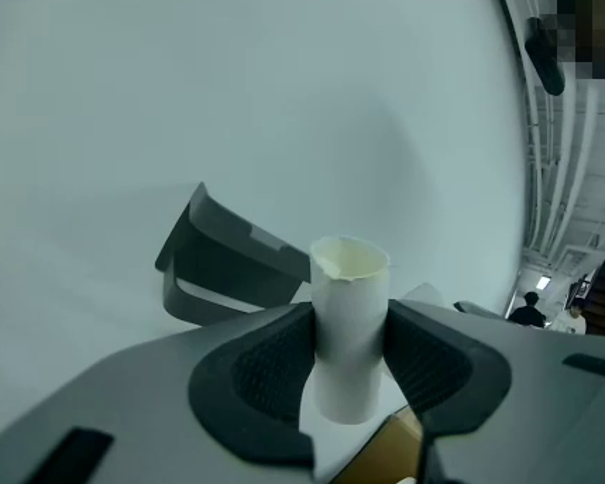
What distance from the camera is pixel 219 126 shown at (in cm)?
18.5

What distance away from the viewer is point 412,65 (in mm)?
257

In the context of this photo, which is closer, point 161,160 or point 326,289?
point 326,289

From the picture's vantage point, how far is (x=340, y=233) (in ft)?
0.98

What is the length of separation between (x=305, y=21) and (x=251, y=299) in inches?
13.47

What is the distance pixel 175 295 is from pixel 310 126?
0.701ft

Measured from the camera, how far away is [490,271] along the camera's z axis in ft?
3.08

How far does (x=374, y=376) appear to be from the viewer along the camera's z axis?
4.01 inches

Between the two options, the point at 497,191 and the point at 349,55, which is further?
the point at 497,191

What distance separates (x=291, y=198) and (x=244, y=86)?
131 millimetres

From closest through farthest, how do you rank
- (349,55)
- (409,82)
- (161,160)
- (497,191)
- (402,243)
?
(161,160)
(349,55)
(409,82)
(402,243)
(497,191)

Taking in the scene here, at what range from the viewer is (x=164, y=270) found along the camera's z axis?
20.9 cm

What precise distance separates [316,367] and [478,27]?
0.95 m

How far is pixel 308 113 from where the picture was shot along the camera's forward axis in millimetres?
218

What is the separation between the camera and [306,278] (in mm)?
177

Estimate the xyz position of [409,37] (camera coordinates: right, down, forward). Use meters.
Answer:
(0.173, -0.353, 0.233)

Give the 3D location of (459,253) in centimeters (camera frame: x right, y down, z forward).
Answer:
(48.8, 5.3, 56.7)
